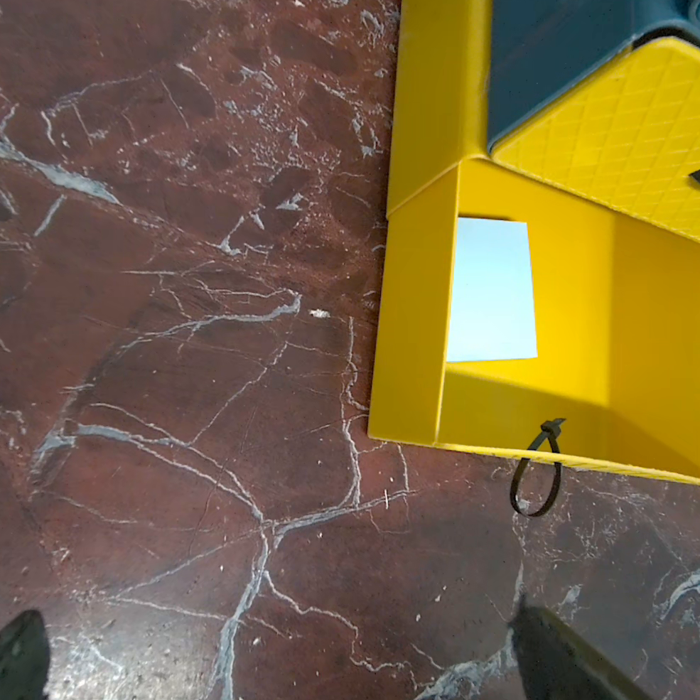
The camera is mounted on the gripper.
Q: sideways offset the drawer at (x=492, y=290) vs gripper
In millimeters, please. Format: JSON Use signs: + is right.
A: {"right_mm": 122}
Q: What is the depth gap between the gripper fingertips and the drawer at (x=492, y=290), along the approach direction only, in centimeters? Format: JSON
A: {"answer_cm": 20.2}
